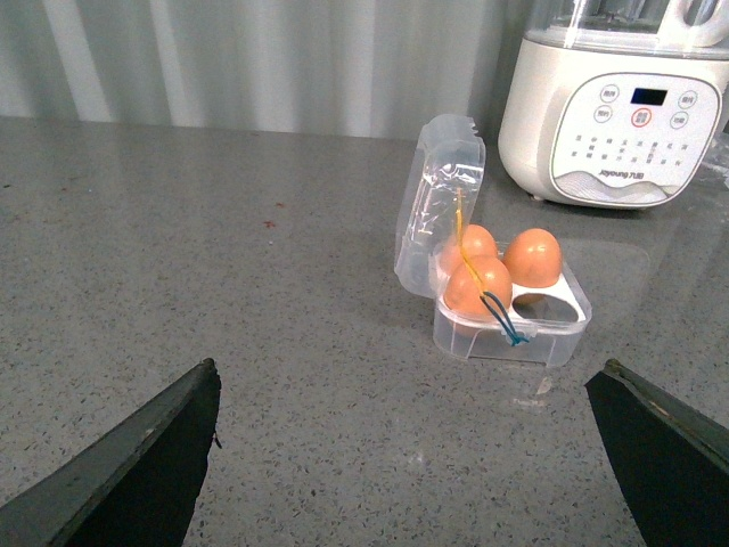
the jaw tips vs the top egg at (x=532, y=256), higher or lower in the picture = lower
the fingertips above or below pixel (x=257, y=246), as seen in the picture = below
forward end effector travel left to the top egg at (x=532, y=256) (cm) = 20
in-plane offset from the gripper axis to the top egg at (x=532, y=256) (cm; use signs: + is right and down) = [11, 7]
